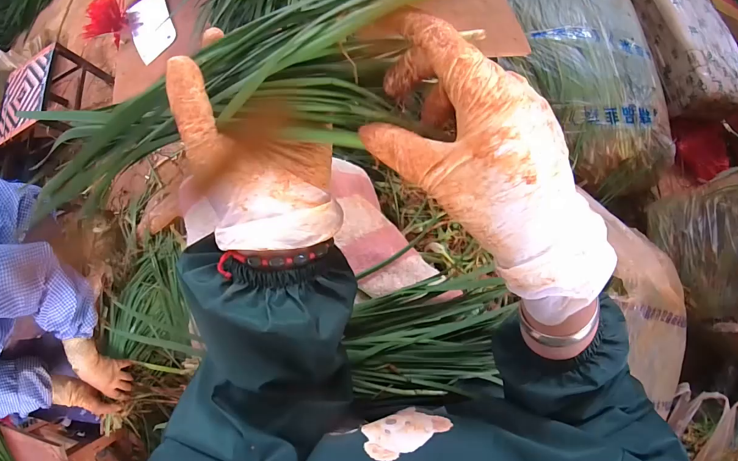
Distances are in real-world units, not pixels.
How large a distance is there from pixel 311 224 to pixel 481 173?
3.64 inches

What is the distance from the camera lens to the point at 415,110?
0.205 metres

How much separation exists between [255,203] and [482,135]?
0.116 m

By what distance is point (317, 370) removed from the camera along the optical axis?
22.6cm

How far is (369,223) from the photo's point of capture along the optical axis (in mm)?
411

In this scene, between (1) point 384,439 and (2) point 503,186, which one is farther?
(1) point 384,439

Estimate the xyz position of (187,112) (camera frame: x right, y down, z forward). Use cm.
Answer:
(-8.8, -6.1, 16.5)

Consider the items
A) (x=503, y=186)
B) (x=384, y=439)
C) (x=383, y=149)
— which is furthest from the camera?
(x=384, y=439)

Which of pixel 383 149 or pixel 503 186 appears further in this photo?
pixel 383 149

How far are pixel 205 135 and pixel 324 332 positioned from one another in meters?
0.124

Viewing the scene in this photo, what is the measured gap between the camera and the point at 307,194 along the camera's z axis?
7.95 inches

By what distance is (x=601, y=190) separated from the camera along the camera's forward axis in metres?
0.744

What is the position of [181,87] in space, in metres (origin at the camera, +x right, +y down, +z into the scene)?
(-0.090, -0.073, 0.159)

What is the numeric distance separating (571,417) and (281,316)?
0.216 meters

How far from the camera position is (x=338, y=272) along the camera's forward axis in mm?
227

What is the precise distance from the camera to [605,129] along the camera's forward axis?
66.8cm

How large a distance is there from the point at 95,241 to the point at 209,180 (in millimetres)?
1009

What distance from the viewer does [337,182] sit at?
1.362 feet

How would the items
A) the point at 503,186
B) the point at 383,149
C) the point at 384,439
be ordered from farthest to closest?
the point at 384,439
the point at 383,149
the point at 503,186

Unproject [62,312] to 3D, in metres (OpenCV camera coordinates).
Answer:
(-0.533, 0.130, 0.482)

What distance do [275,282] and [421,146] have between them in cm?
10.6

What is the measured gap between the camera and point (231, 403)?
23.7cm
